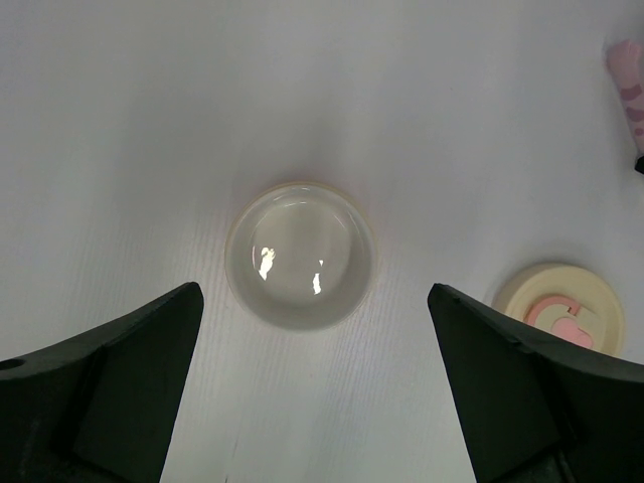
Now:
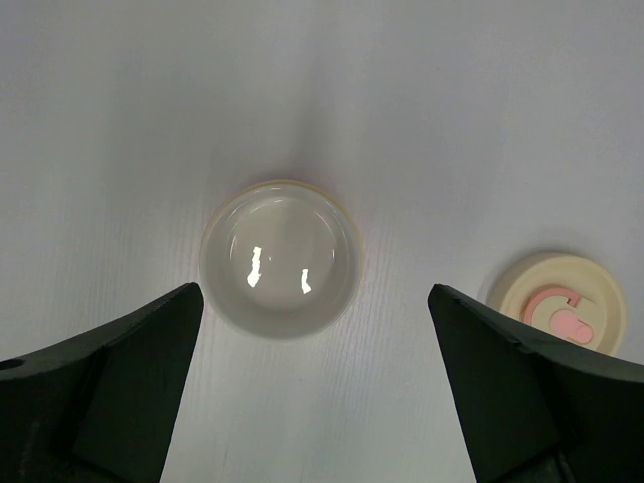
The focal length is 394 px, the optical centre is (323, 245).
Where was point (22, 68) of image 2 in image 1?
[70, 71]
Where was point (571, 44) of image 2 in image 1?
[572, 72]
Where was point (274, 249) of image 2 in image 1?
[292, 247]
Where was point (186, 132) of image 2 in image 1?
[216, 135]
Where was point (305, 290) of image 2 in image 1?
[316, 291]
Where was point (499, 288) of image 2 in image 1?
[503, 295]
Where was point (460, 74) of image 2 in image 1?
[470, 94]
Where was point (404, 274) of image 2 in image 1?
[413, 277]
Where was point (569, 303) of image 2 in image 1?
[569, 312]
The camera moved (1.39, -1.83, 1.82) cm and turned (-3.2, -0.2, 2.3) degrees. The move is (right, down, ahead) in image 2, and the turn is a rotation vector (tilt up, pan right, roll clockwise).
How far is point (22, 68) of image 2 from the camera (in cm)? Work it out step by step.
In image 1: (70, 71)
Lens distortion: small
With the camera's turn undone = (70, 71) rotated by (3.2, 0.2, -2.3) degrees = (58, 55)
Disparity in x = 58 − 22 = 36 px
Pixels from centre = 58 − 323 = -265 px
Depth = (focal length × move right − pixels from centre × move ahead) ÷ disparity = (394 × 1.39 − (-265) × 1.82) ÷ 36 = (547.66 − (-482.3)) ÷ 36 = 1029.96 ÷ 36 = 28.6 cm
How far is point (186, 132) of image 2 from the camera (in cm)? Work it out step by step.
In image 1: (216, 135)
Lens distortion: small
With the camera's turn undone = (216, 135) rotated by (3.2, 0.2, -2.3) degrees = (211, 115)
Disparity in x = 211 − 186 = 25 px
Pixels from centre = 211 − 323 = -112 px
Depth = (focal length × move right − pixels from centre × move ahead) ÷ disparity = (394 × 1.39 − (-112) × 1.82) ÷ 25 = (547.66 − (-203.84)) ÷ 25 = 751.5 ÷ 25 = 30.1 cm
